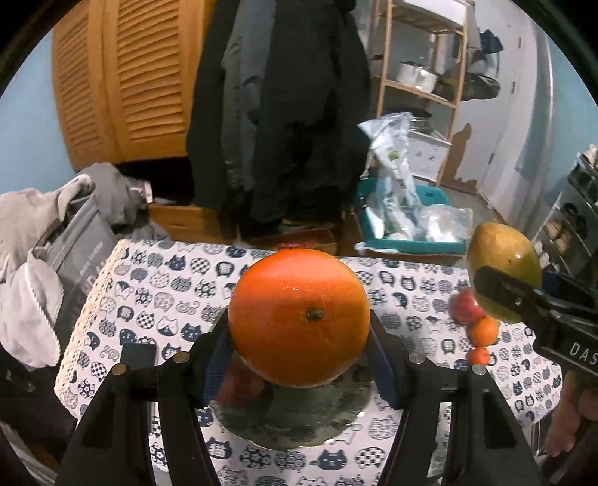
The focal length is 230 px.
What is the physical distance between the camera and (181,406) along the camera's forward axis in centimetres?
5.0

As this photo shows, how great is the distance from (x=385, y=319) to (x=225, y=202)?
51.8cm

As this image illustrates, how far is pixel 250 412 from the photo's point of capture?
264 mm

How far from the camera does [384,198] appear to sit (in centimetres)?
57.7

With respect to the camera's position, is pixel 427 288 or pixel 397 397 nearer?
pixel 397 397

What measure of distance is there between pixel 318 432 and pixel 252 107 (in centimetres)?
61.5

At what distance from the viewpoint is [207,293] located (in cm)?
39.2

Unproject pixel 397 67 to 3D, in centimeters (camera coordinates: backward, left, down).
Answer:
(-60.7, -38.6, -71.6)

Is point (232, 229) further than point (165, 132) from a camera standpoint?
Yes

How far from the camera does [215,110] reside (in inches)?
17.67

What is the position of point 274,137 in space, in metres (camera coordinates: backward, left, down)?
(-0.449, 0.049, -0.248)

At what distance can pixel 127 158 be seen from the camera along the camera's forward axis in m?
0.611

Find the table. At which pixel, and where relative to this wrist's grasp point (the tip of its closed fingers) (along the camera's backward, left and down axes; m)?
[149,295], offset (-0.241, 0.284, 0.048)

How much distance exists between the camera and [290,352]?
0.079 metres

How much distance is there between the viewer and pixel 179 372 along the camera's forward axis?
6.4 cm

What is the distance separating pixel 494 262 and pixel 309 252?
4.78 inches

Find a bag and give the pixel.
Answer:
(56, 239)

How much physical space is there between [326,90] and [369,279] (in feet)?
1.408

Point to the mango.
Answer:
(502,271)

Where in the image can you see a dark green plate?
(295, 423)

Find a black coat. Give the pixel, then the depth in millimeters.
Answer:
(284,112), 420 millimeters

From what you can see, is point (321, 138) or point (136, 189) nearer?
point (321, 138)
